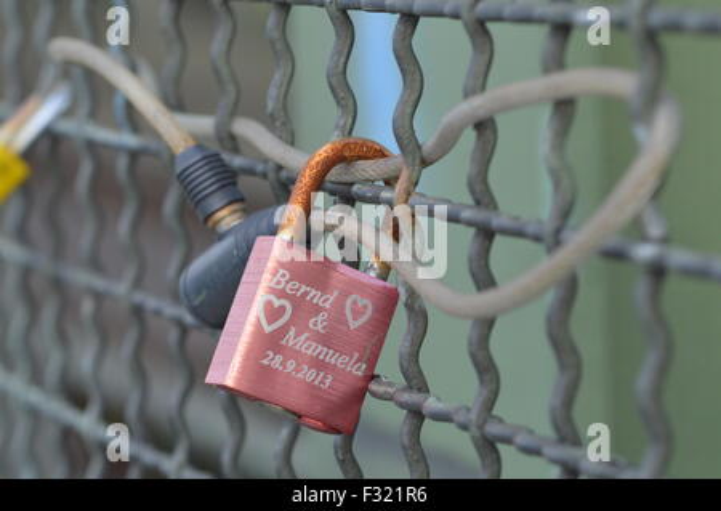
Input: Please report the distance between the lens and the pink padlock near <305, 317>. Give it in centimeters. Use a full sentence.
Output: Relative to the camera, the pink padlock near <305, 317> sits at a depth of 42.6 cm.
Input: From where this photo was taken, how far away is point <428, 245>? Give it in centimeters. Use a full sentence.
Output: The distance from the camera to point <428, 245> is 43.6 cm.
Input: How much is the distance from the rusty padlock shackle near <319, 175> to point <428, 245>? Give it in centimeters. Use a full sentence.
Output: The 3D distance between the rusty padlock shackle near <319, 175> and point <428, 245> comes to 3.1 cm.
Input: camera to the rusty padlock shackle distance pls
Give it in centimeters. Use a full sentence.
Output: The rusty padlock shackle appears at a camera distance of 43.9 cm.
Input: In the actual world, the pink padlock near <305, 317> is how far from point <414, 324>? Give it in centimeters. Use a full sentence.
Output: The Euclidean distance from the pink padlock near <305, 317> to point <414, 324> measures 3.2 cm.
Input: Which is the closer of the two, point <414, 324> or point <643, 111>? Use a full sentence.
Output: Of point <414, 324> and point <643, 111>, the shallower in depth is point <643, 111>.
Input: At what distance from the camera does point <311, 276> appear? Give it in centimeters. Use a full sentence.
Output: From the viewpoint of this photo, point <311, 276> is 42.5 cm away.
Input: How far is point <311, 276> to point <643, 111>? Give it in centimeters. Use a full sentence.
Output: The segment joining point <311, 276> and point <643, 111> has a length of 9.3 cm.
